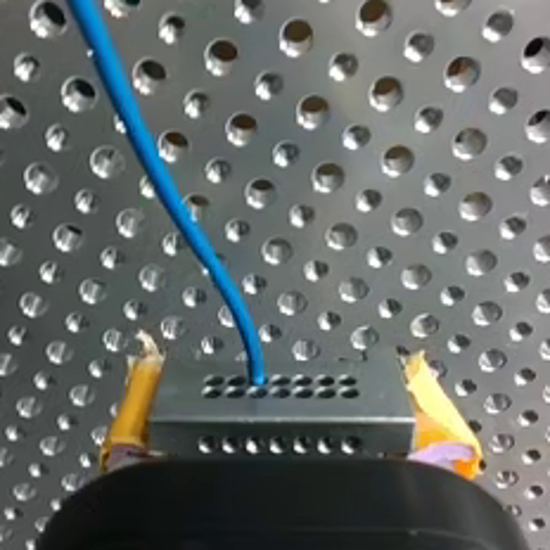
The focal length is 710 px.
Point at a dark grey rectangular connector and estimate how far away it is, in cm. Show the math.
Position in the image: (328, 408)
Opposite edges: (155, 406), (408, 406)
Size in the image = 408 − 155 = 253 px
True size ≈ 4.0 cm
Depth = focal length × true size / size in the image = 710 × 4.0 / 253 = 11.2 cm
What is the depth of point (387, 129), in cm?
19.9
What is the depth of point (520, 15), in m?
0.182
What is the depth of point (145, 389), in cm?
12.4
